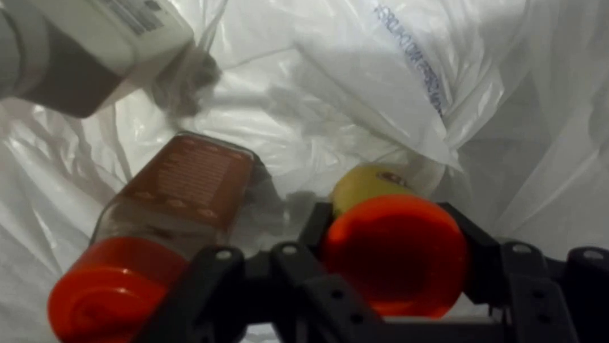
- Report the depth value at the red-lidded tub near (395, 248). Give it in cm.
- The camera is 13.7 cm from the red-lidded tub near (395, 248).
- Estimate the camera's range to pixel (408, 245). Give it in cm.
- Roughly 13.6 cm.
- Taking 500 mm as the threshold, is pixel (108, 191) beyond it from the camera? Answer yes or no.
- No.
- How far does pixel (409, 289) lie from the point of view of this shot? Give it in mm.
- Estimated at 140 mm.
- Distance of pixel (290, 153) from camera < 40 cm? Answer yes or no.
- Yes.
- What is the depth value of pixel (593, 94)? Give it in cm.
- 18.4 cm or so.
